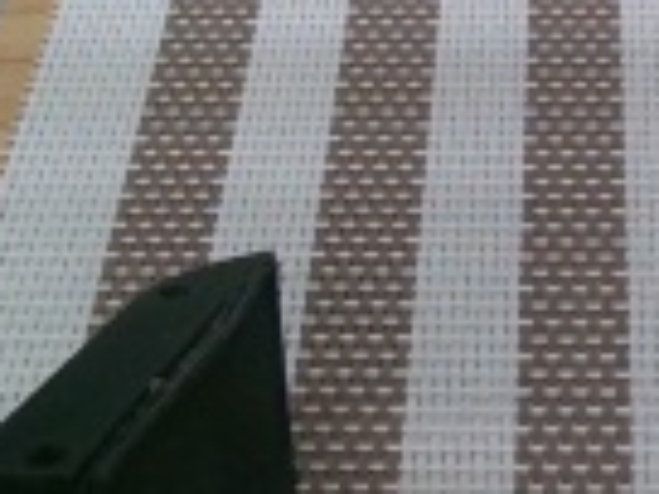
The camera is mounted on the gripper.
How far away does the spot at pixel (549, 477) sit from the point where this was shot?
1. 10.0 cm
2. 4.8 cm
1
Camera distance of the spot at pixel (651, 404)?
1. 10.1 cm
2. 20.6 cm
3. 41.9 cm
1
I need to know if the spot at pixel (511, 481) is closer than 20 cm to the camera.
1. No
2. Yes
2
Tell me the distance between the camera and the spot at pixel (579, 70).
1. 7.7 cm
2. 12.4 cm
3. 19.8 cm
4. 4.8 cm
2
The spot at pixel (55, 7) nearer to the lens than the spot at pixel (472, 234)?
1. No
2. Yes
1
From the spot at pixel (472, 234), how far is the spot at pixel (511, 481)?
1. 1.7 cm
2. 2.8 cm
2
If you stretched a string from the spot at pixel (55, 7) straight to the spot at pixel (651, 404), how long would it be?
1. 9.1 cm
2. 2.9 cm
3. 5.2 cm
1
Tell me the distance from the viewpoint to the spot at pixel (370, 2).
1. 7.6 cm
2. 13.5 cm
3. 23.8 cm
2
